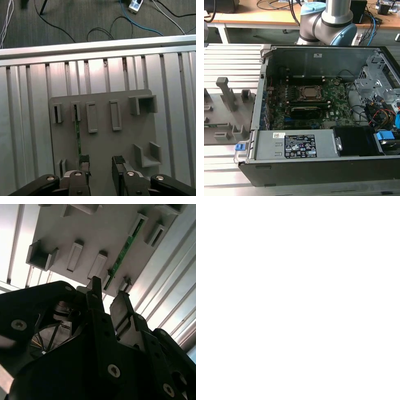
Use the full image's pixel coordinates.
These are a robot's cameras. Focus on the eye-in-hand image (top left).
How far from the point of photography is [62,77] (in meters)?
0.33

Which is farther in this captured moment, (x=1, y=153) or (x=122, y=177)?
(x=1, y=153)

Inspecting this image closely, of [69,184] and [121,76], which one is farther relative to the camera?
[121,76]

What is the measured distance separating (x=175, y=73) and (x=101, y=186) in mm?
278

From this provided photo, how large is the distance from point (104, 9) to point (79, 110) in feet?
3.69

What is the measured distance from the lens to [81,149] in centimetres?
31.7

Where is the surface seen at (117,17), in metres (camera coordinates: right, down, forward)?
(0.143, -0.598, 1.203)

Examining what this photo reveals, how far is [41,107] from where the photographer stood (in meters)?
0.32

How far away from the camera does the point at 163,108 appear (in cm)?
34.0

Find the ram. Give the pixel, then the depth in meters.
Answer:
(78, 135), 0.309 meters

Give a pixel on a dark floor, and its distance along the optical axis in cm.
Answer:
[83,20], 118.5 cm

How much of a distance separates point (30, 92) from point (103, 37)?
98.4 centimetres

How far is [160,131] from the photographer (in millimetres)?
337

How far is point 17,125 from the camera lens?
31.7cm

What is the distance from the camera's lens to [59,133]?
316 mm

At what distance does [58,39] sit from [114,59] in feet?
3.13

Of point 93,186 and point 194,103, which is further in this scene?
point 194,103

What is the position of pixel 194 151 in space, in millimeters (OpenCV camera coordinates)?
(200, 111, 341)

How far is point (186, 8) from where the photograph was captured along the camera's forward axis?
4.146ft
